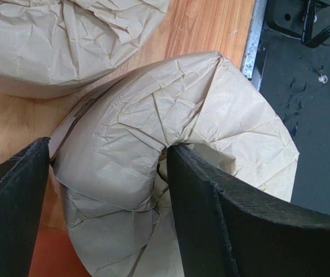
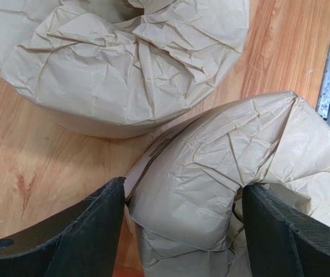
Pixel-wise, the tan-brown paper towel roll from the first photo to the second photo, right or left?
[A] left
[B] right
B
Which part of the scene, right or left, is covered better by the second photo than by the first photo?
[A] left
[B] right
A
